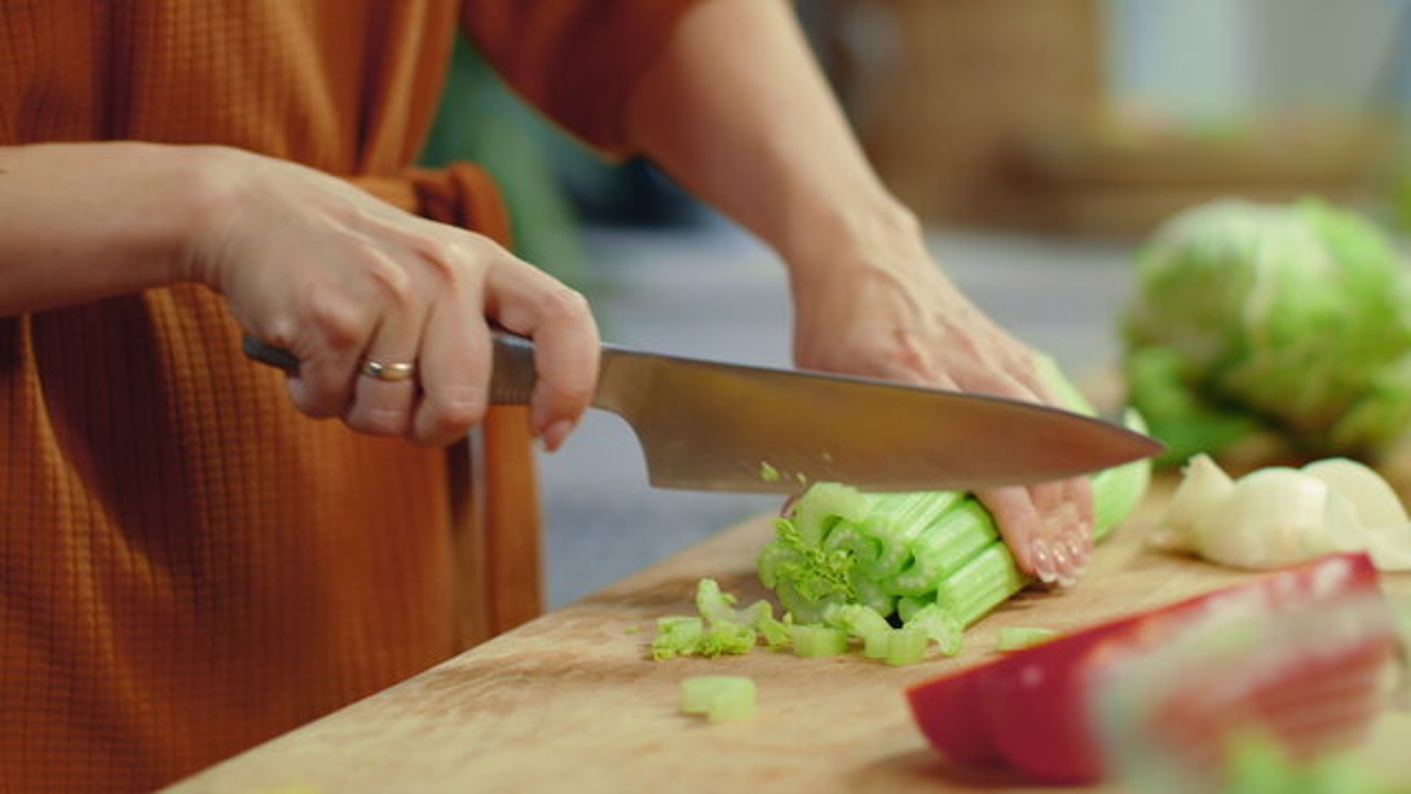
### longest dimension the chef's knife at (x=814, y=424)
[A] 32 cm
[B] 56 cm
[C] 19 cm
[A]

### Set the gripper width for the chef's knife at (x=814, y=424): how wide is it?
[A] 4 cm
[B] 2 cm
[A]

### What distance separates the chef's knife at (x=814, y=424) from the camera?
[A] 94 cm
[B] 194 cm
[A]

